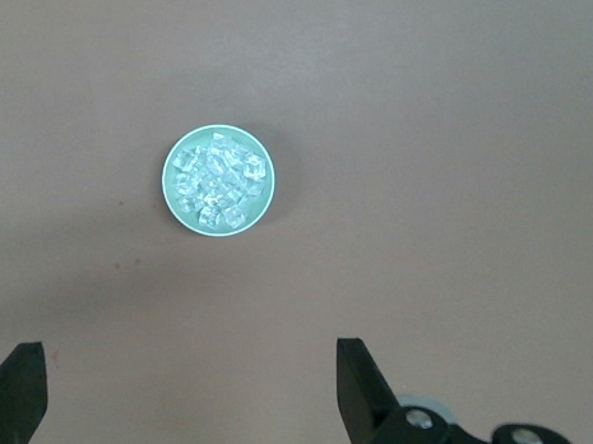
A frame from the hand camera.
Input: How far forward of the tool tip is the pale green bowl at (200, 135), along the tool axis? Round it.
Output: roughly 17 in
Input: Is moving up or moving down in the wrist cam view what aims the gripper at the pale green bowl?
Output: up
